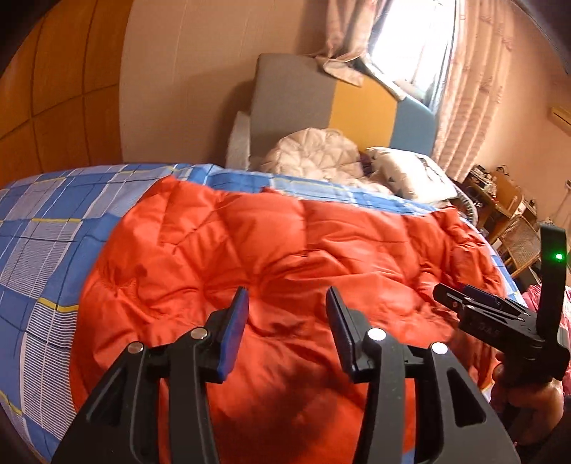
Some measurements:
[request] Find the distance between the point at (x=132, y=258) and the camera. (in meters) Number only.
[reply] 0.136
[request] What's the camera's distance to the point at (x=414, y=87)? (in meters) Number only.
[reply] 1.077
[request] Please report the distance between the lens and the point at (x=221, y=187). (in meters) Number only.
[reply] 0.371
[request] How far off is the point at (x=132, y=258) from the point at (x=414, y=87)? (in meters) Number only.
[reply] 1.775
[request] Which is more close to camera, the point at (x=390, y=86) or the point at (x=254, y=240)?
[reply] point at (x=254, y=240)
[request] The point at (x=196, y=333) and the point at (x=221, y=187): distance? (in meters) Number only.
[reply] 0.331
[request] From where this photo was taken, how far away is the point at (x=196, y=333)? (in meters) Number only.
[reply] 0.074
